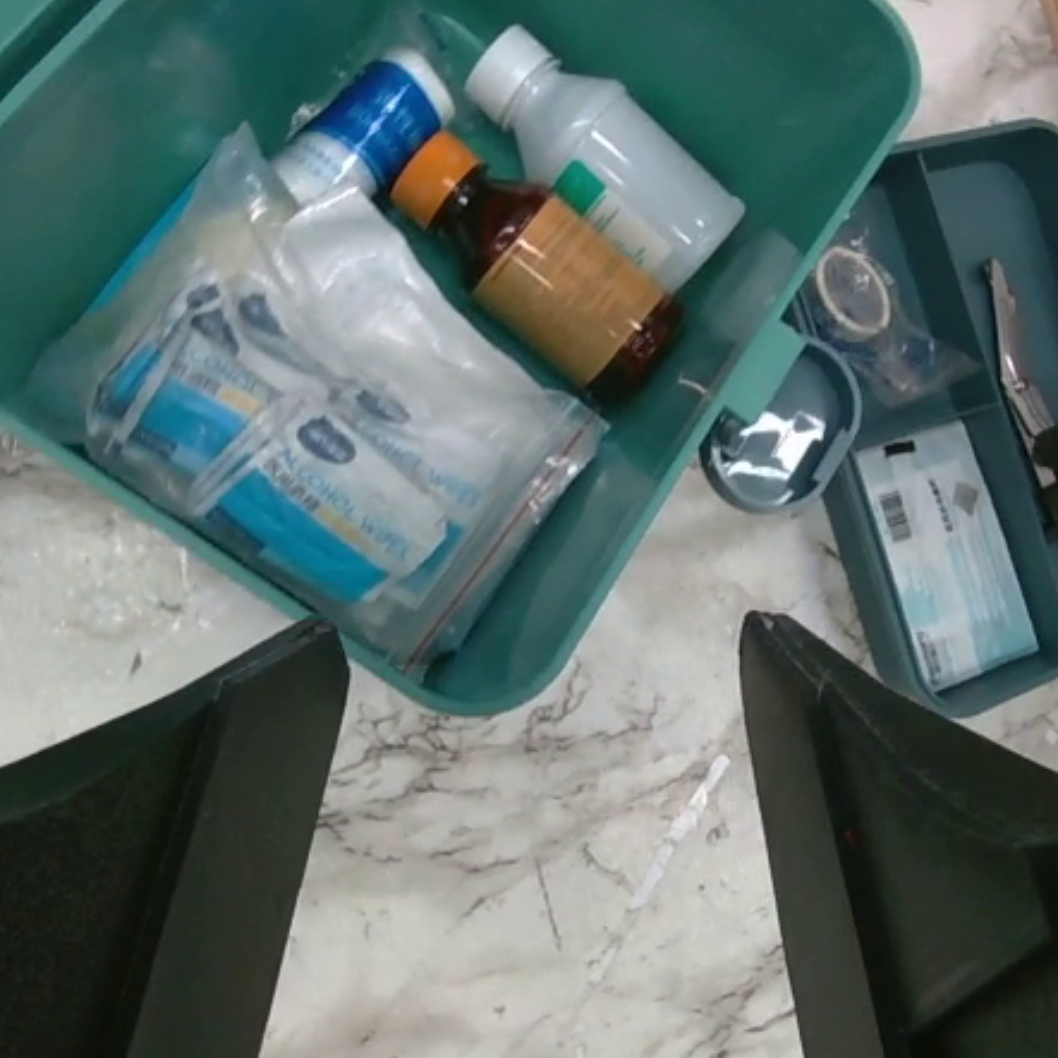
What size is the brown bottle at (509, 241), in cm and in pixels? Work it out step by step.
Physical size ~ 10.0 cm
Endpoints: (412, 158), (652, 364)
Size in pixels = sqrt((652 - 412)**2 + (364 - 158)**2) = 316 px
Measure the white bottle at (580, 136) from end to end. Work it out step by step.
Physical size ~ 9.9 cm
Endpoints: (481, 57), (717, 245)
Size in pixels = sqrt((717 - 481)**2 + (245 - 57)**2) = 302 px
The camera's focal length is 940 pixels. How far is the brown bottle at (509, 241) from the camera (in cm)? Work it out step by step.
Distance from the camera = focal length * physical size / size in pixels = 940 * 10.0 / 316 = 29.7 cm
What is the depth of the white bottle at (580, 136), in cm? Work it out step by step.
Distance from the camera = focal length * physical size / size in pixels = 940 * 9.9 / 302 = 30.8 cm
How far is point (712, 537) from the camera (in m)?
0.351
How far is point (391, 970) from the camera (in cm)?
30.2
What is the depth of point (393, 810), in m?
0.307
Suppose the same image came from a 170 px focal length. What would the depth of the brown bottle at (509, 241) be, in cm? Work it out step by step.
Distance from the camera = focal length * physical size / size in pixels = 170 * 10.0 / 316 = 5.4 cm
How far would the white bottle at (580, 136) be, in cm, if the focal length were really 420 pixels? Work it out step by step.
Distance from the camera = focal length * physical size / size in pixels = 420 * 9.9 / 302 = 13.8 cm
